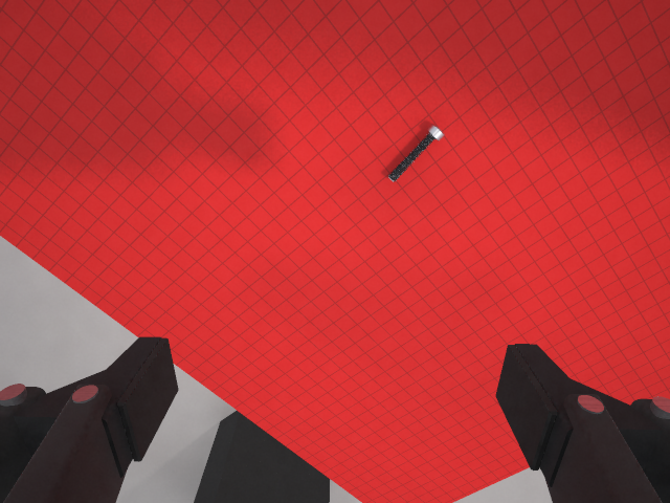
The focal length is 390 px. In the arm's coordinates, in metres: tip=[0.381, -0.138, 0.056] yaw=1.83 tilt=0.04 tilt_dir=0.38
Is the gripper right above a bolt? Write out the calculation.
Bolt: pixel (416, 152)
Going straight down, the gripper lands at: (338, 198)
Error right in the picture ~ 0.042 m
Error up in the picture ~ 0.029 m
Picture right, in the arm's axes = (cos(yaw), sin(yaw)) = (cos(1.83), sin(1.83)) = (-0.256, 0.967)
Picture up, in the arm's axes = (-sin(yaw), cos(yaw)) = (-0.967, -0.256)
Move = error right * picture right + error up * picture up = 0.042 * (-0.256, 0.967) + 0.029 * (-0.967, -0.256) = (-0.039, 0.033) m
Target = tip + move = (0.381, -0.138) + (-0.039, 0.033) = (0.342, -0.105) m
Length of the move = sqrt((-0.039)**2 + 0.033**2) = 0.051 m
Lined up (within 0.02 m)? 0.051 >= 0.02, so no
